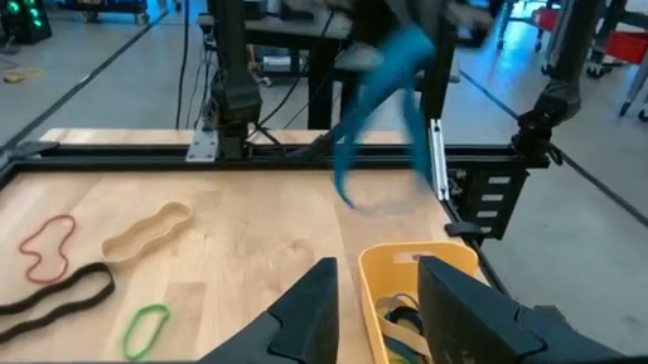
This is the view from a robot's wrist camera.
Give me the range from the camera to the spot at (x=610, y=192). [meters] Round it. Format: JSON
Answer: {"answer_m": 2.4}
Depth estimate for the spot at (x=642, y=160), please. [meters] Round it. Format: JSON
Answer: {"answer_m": 2.8}
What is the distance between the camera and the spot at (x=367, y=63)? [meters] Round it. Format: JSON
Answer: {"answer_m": 1.2}
